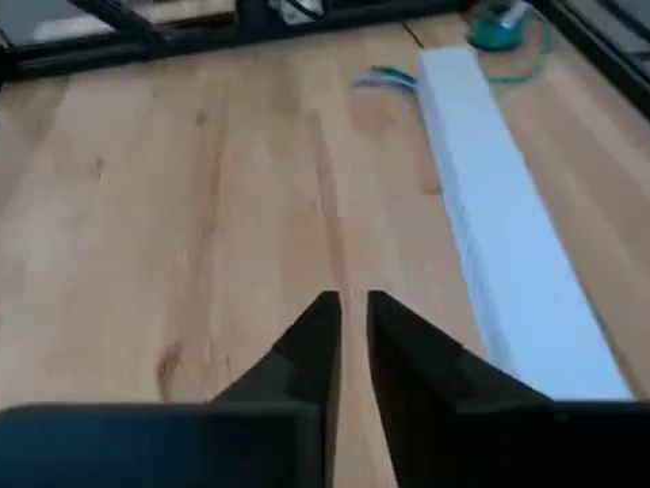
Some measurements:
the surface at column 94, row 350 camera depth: 32 centimeters.
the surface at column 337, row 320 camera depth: 9 centimeters.
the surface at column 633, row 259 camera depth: 32 centimeters.
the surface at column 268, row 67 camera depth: 55 centimeters.
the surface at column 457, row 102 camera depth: 39 centimeters.
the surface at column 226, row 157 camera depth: 44 centimeters.
